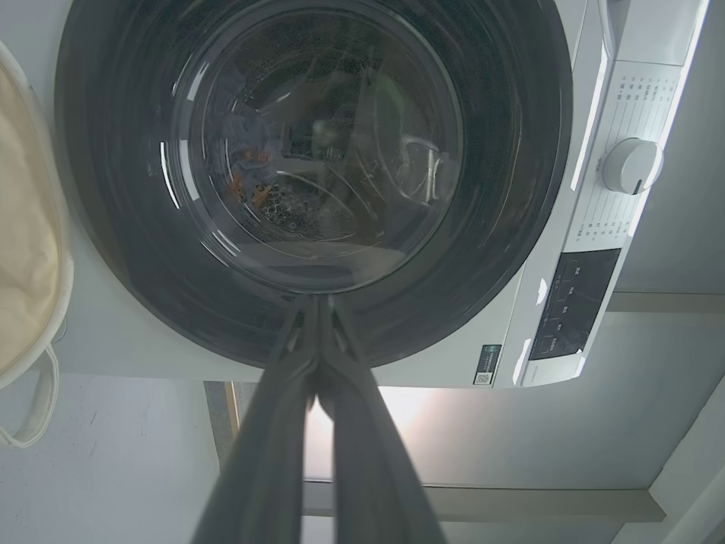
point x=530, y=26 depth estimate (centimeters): 32.5
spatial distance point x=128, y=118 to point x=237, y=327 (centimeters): 26.2
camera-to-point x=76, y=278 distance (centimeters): 45.4
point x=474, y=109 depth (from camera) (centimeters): 38.7
